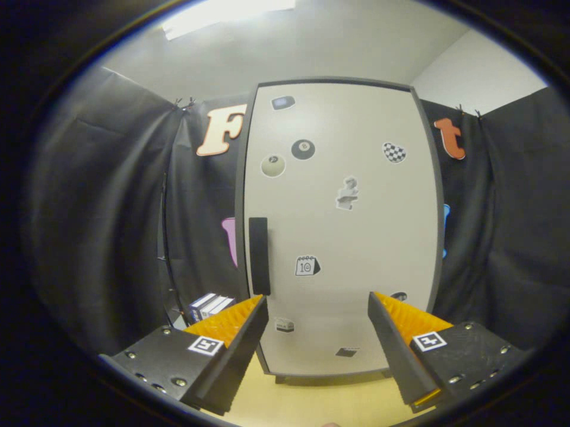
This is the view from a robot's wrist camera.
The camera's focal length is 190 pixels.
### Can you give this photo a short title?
Robot gripper facing a sticker-covered door

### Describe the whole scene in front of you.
A pale door with a dark frame and a dark vertical handle stands in front of you, dotted with small stickers or magnets. Black curtains hang around it with colourful letters on them, and a light wood-coloured surface lies below. Your two gripper fingers, with orange inner pads and black-and-white markers, reach in from the bottom.

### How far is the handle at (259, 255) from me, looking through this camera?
26cm

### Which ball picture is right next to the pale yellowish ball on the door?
The black ball

